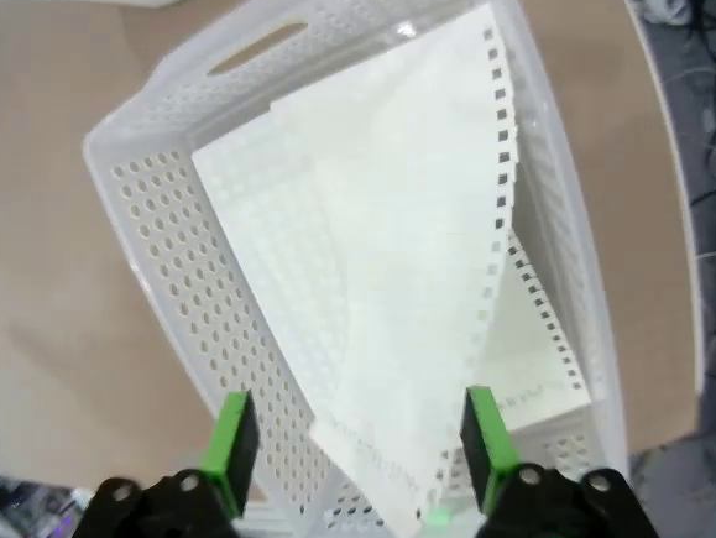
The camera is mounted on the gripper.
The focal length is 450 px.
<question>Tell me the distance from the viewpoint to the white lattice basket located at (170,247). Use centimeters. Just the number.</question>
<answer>23.9</answer>
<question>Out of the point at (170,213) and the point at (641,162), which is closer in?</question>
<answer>point at (641,162)</answer>
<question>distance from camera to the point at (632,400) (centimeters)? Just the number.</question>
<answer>24.9</answer>
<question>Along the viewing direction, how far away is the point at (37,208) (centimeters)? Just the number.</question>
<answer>33.3</answer>
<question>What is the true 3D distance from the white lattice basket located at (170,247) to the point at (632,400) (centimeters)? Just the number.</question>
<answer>30.4</answer>
